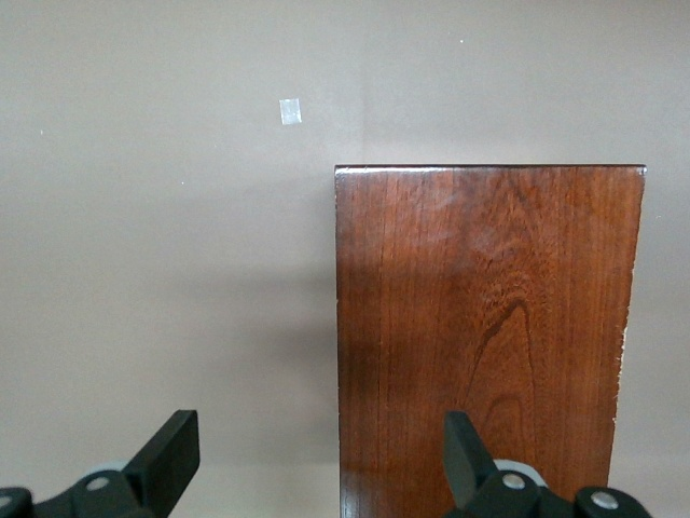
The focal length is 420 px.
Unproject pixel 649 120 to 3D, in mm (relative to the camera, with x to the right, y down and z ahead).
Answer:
(391, -186, 537)

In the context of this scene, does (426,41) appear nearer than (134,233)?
Yes

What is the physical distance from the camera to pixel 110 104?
20.44 inches

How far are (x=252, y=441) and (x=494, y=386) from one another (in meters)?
0.388

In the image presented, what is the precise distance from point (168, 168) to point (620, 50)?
1.945 feet

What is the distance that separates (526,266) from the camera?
1.160 ft

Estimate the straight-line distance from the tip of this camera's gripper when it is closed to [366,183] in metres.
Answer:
0.215

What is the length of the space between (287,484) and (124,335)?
32.1 cm

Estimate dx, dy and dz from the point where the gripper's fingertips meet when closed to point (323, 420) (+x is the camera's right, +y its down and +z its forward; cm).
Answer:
(-2.5, 16.5, 44.0)

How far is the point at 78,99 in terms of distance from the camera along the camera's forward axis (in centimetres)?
51.7

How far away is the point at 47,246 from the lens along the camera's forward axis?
550 mm

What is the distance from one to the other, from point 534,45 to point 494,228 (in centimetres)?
31.8

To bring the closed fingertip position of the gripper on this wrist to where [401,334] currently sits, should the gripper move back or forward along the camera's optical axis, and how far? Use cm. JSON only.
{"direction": "forward", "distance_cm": 19.8}

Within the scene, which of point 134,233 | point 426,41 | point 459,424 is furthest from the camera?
point 134,233

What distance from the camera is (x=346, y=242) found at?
0.345 m

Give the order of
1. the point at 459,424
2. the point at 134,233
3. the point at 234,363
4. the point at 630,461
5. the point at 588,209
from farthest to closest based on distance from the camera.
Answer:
the point at 630,461
the point at 234,363
the point at 134,233
the point at 588,209
the point at 459,424

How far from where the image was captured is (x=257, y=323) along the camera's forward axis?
0.576 m

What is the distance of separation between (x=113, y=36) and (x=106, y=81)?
0.177 feet

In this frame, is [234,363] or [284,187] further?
[234,363]

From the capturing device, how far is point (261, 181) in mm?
541

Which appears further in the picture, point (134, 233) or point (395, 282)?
point (134, 233)

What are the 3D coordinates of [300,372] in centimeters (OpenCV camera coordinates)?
(-6.8, 15.4, 59.1)

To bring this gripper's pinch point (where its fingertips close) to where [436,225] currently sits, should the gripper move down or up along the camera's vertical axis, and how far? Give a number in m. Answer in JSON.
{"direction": "up", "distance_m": 0.094}

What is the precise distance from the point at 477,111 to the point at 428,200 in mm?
257

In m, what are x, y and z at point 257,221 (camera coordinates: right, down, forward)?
(-0.120, -0.055, 0.550)

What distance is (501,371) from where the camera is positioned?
1.218 ft

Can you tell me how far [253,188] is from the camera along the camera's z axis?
1.779 ft
